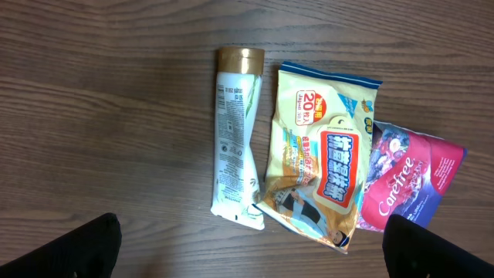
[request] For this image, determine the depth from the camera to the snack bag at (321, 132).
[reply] about 282 millimetres
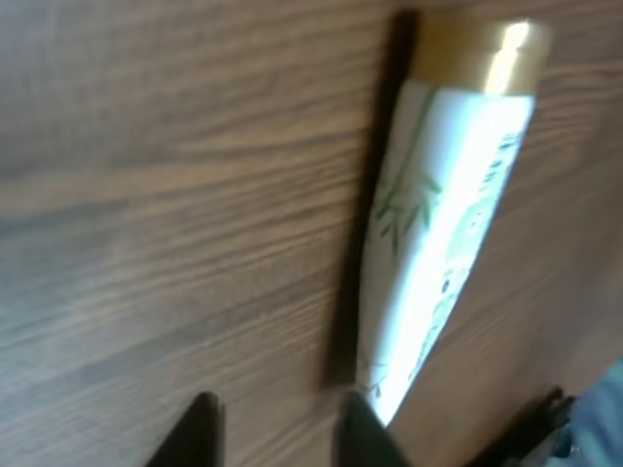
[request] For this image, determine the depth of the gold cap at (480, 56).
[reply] about 183 millimetres
